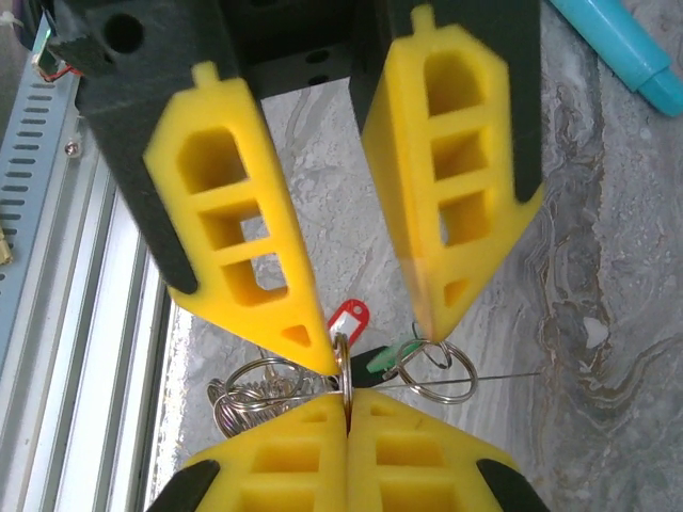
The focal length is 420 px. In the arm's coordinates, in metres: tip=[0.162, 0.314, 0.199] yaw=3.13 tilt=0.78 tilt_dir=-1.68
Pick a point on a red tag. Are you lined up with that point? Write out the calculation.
Red tag: pixel (349, 320)
Where the gripper would land if it went straight down: (320, 405)
Offset right in the image ≈ 0.018 m
Offset up in the image ≈ 0.053 m
Image right, in the arm's axes = (cos(yaw), sin(yaw)) = (cos(3.13), sin(3.13)) = (-1.000, 0.012)
Image up, in the arm's axes = (-sin(yaw), cos(yaw)) = (-0.012, -1.000)
Move = offset right · image right + offset up · image up = 0.018 · (-1.000, 0.012) + 0.053 · (-0.012, -1.000) = (-0.019, -0.053) m
Target = tip + move = (0.162, 0.314) + (-0.019, -0.053) = (0.143, 0.261) m
Distance to move = √((-0.019)² + (-0.053)²) = 0.056 m
Lined up (within 0.02 m)? 0.056 ≥ 0.02, so no
